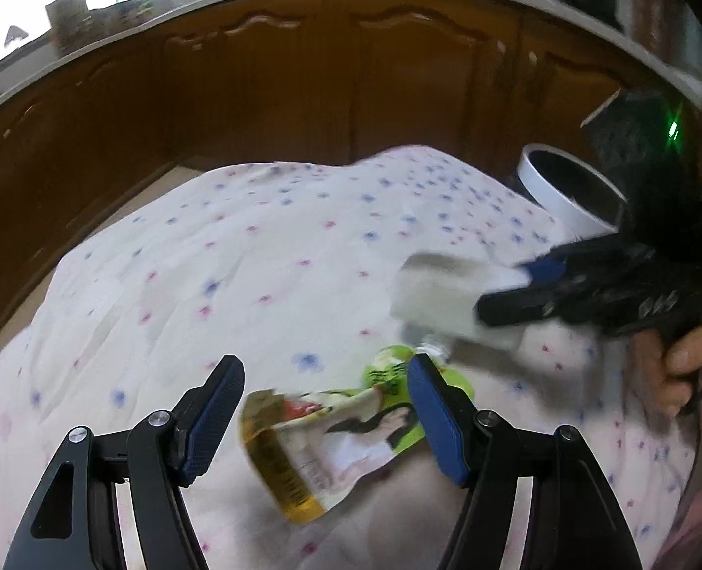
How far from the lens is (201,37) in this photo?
679mm

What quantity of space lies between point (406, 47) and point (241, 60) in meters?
0.527

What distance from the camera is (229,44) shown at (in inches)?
26.73

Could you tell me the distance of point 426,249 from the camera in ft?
0.822

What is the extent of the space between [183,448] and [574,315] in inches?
6.34

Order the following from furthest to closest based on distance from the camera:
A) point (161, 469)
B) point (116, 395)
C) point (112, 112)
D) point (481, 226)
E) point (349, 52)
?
point (112, 112)
point (349, 52)
point (481, 226)
point (116, 395)
point (161, 469)

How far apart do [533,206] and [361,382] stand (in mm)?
276

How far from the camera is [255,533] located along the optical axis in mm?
118

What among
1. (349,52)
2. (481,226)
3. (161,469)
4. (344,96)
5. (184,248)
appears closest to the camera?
(161,469)

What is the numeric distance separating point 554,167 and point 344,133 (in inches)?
23.23

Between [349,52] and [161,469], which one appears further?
[349,52]

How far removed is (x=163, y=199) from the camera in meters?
0.388

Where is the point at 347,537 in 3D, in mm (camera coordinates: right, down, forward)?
(2, 134, 121)

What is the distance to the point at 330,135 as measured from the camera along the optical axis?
2.692ft

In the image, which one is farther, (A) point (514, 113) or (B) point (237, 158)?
(B) point (237, 158)

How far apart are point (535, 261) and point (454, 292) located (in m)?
0.073

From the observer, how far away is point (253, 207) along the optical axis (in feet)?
0.922

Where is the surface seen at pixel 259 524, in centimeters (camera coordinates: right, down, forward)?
(-4.5, 13.0, 12.1)

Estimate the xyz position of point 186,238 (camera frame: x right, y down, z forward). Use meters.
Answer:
(-0.187, -0.053, 0.311)

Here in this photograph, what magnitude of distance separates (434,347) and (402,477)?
0.275ft

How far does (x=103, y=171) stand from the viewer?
0.917 meters

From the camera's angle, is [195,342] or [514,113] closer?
[195,342]

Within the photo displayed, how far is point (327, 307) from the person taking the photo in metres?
0.215
